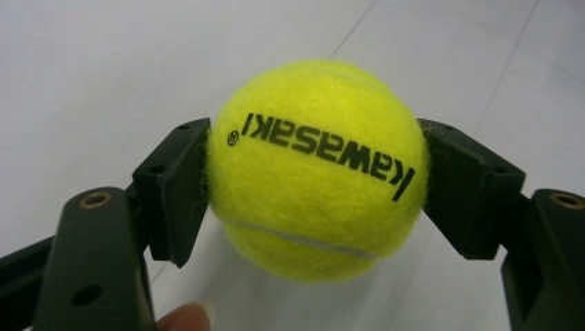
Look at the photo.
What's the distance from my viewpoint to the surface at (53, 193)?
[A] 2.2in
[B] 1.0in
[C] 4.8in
C
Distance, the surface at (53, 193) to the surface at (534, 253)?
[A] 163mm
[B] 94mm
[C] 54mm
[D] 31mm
A
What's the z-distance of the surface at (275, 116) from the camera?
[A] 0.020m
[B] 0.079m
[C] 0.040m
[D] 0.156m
B
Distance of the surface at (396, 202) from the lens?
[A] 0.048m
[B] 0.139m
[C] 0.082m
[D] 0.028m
C
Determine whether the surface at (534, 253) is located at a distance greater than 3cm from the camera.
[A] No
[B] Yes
B
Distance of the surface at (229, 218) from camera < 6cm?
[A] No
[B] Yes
A
